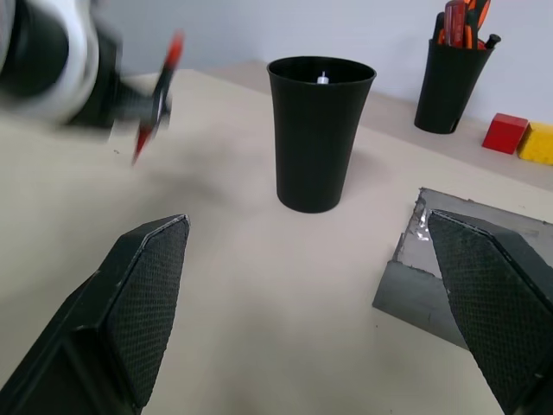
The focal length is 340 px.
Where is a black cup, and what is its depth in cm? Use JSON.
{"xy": [317, 116], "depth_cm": 23.6}
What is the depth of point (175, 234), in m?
0.092
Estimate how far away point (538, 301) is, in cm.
6.1
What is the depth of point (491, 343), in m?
0.072
